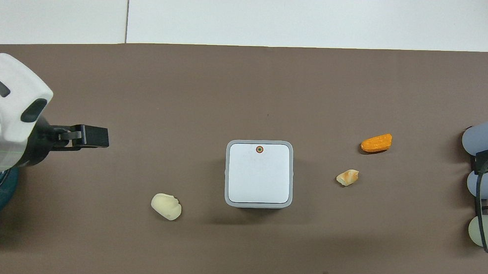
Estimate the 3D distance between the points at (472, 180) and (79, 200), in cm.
98.7
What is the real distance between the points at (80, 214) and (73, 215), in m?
0.02
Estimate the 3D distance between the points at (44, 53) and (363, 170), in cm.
92.1
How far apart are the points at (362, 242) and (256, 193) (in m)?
0.31
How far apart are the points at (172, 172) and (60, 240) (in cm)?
32.3
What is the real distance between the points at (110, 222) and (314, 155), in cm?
54.7
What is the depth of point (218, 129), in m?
0.90
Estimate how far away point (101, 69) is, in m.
0.92
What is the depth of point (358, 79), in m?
0.93
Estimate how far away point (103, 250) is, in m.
0.85
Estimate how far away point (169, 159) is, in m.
0.89
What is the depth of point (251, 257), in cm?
85.4
